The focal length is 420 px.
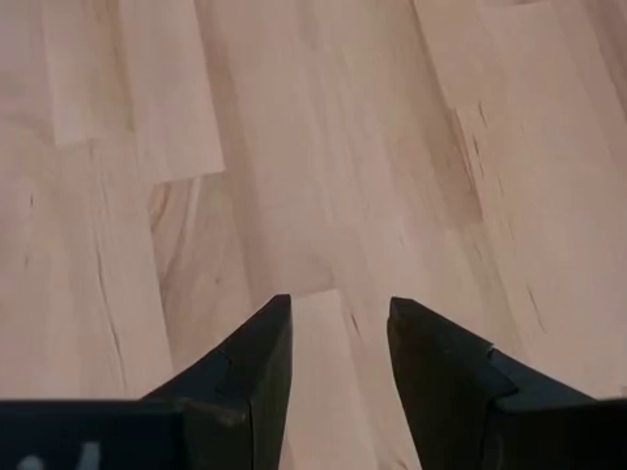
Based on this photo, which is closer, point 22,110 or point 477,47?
point 22,110

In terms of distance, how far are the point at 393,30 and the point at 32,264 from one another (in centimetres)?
25.0

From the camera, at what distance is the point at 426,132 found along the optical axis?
0.254 meters

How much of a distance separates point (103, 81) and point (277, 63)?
102mm

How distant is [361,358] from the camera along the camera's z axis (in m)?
0.220

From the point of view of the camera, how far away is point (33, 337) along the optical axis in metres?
0.210

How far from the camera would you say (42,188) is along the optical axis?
22.8 cm

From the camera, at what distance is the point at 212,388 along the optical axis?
6.0cm

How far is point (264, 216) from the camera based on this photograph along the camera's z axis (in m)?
0.234

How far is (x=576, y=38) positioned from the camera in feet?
0.913

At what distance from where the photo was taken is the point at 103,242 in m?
0.224

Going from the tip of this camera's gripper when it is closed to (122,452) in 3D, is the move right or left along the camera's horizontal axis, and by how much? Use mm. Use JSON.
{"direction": "left", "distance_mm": 25}

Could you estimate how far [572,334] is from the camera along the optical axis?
232 mm

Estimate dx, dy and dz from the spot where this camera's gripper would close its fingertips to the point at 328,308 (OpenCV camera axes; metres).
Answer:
(-0.001, 0.020, 0.116)

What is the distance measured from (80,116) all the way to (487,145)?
23.8 centimetres

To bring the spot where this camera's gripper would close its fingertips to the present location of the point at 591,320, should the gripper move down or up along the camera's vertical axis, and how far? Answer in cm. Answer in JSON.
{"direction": "down", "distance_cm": 2.8}

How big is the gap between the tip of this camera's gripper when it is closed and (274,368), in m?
0.038

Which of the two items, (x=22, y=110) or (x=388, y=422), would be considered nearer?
(x=388, y=422)

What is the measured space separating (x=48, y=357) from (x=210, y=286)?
0.284ft

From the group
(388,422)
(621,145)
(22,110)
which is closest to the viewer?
(388,422)

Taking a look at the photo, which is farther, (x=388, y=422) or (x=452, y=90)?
(x=452, y=90)

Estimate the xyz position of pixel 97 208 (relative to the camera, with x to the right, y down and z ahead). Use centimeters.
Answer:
(-11.7, -1.4, 22.8)

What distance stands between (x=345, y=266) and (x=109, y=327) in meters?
0.126

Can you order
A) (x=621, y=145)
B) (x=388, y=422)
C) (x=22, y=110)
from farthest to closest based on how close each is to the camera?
1. (x=621, y=145)
2. (x=22, y=110)
3. (x=388, y=422)

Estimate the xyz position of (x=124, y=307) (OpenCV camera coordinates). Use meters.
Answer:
(-0.098, 0.037, 0.217)

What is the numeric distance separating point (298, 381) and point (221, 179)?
11.6 cm

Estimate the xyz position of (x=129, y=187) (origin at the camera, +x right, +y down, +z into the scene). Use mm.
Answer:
(-101, -26, 232)
